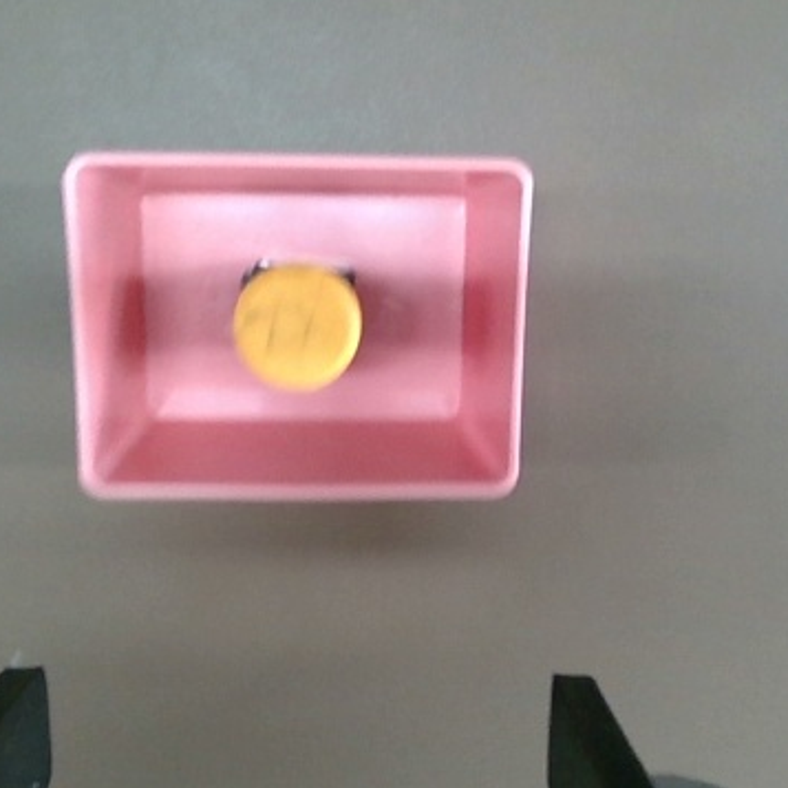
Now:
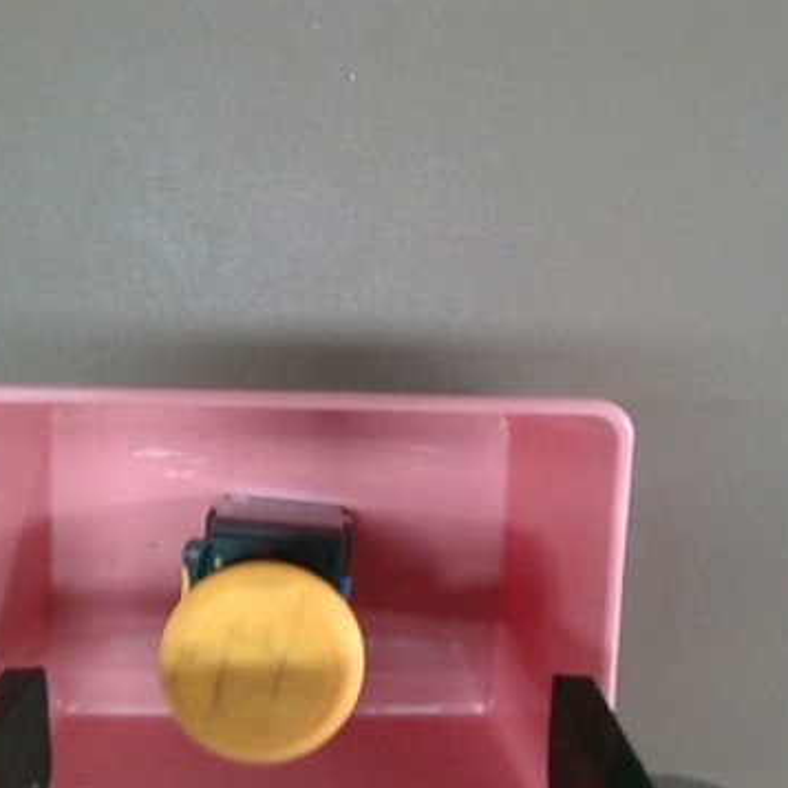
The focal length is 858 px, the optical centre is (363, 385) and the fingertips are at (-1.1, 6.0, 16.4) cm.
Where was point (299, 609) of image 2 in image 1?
[319, 287]
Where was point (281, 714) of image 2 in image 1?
[309, 355]
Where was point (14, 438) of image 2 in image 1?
[123, 212]
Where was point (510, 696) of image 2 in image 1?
[467, 402]
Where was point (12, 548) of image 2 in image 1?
[122, 290]
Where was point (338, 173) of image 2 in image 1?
[341, 23]
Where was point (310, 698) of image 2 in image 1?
[327, 345]
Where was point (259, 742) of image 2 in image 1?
[295, 373]
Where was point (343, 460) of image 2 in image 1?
[345, 230]
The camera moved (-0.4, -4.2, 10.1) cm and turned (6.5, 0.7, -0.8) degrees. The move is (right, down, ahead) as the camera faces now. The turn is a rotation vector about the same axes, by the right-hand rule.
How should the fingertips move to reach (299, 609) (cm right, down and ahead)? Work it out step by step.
Same point in image 1: (319, 287)
Lens distortion: small
Without the rotation = (319, 287) rotated by (-6.5, -0.7, 0.8) degrees = (309, 384)
Shift in y = 384 − 609 = -225 px
Pixels from centre = 384 − 385 = -1 px
Depth = (focal length × move down − pixels from centre × move ahead) ÷ shift = (858 × (-4.2) − (-1) × 10.1) ÷ (-225) = (-3603.6 − (-10.1)) ÷ (-225) = -3593.5 ÷ (-225) = 16.0 cm
Right of the camera = (x − centre x) × depth ÷ focal length = (299 − 363) × 16.0 ÷ 858 = -1.2 cm
Down from the camera = (y − centre y) × depth ÷ focal length = (609 − 385) × 16.0 ÷ 858 = 4.2 cm
From the fingertips = (right, down, depth) − fingertips = (-1.2, 4.2, 16.0) − (-1.1, 6.0, 16.4) = (-0.1, -1.8, -0.4) cm
Is that point where the fingertips would close? no
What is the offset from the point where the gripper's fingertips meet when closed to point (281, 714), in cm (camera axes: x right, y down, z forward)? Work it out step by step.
Same point in image 1: (309, 355)
Lens distortion: small
Without the rotation = (309, 355) rotated by (-6.5, -0.7, 0.8) degrees = (298, 452)
Shift in y = 452 − 714 = -262 px
Pixels from centre = 452 − 385 = 67 px
Depth = (focal length × move down − pixels from centre × move ahead) ÷ shift = (858 × (-4.2) − 67 × 10.1) ÷ (-262) = (-3603.6 − 676.7) ÷ (-262) = -4280.3 ÷ (-262) = 16.3 cm
Right of the camera = (x − centre x) × depth ÷ focal length = (281 − 363) × 16.3 ÷ 858 = -1.6 cm
Down from the camera = (y − centre y) × depth ÷ focal length = (714 − 385) × 16.3 ÷ 858 = 6.3 cm
From the fingertips = (right, down, depth) − fingertips = (-1.6, 6.3, 16.3) − (-1.1, 6.0, 16.4) = (-0.5, 0.3, -0.1) cm
Is that point where the fingertips would close? yes
